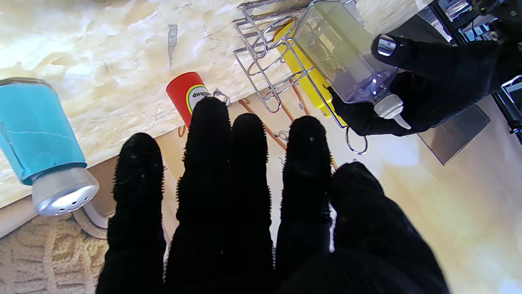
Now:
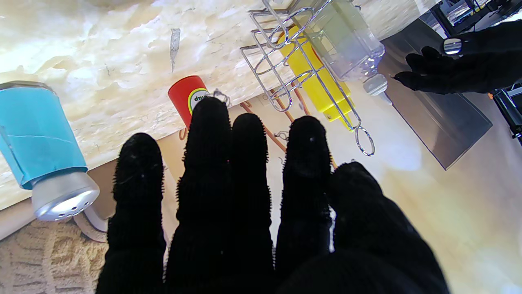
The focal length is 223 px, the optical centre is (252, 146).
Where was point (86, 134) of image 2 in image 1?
[85, 131]
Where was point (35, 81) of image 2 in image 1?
[33, 77]
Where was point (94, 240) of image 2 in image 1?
[95, 237]
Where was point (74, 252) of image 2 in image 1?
[74, 249]
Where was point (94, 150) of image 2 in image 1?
[93, 147]
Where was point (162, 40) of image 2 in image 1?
[159, 36]
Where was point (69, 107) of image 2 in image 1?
[67, 103]
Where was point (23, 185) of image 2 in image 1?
[23, 181]
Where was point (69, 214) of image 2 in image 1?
[69, 209]
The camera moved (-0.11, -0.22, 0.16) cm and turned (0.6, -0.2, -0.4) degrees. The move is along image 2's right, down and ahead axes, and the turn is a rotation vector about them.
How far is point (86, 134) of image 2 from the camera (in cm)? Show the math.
Same point in image 1: (85, 131)
Lens distortion: small
With the camera's turn undone = (85, 131) rotated by (-0.6, 0.2, 0.4) degrees = (86, 132)
Disparity in y = 132 - 134 = -2 px, too small to triangulate
Depth by eye ≈ 26.5 cm
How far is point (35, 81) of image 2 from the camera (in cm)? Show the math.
Same point in image 1: (33, 77)
Lens distortion: small
With the camera's turn undone = (33, 77) rotated by (-0.6, 0.2, 0.4) degrees = (36, 78)
Disparity in y = 78 - 81 = -3 px, too small to triangulate
Depth by eye ≈ 15.4 cm
